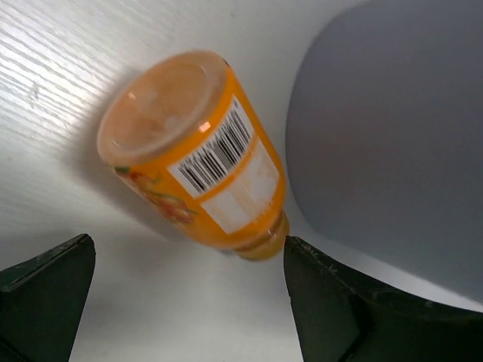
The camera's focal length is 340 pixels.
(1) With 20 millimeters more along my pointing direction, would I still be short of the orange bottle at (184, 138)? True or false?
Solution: False
